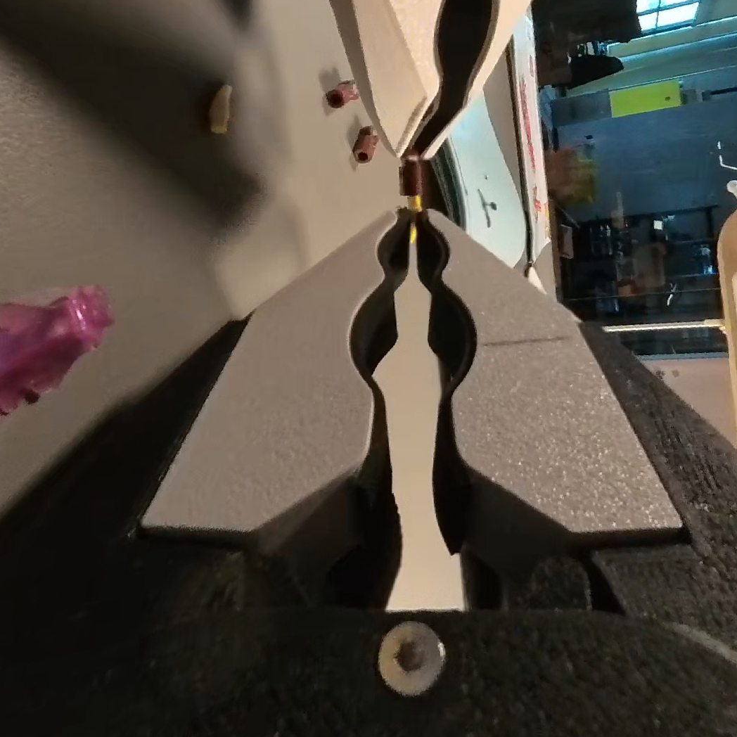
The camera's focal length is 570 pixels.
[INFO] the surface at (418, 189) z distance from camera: 14.3 centimetres
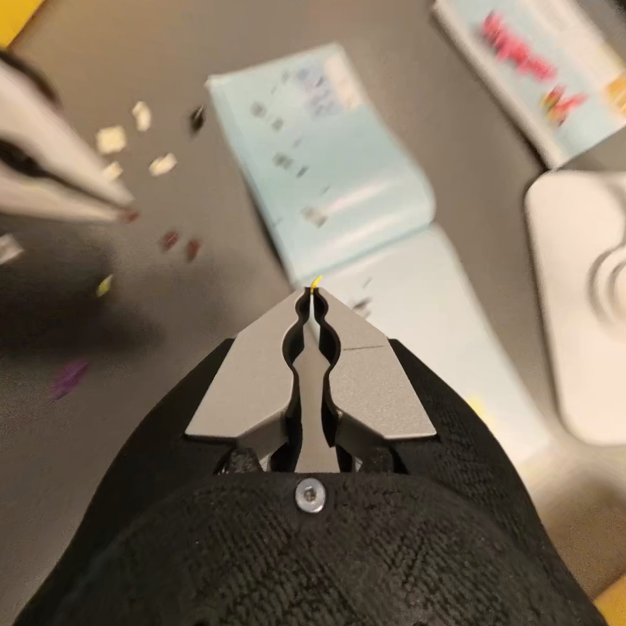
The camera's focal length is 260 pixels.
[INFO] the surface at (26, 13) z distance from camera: 21.7 centimetres
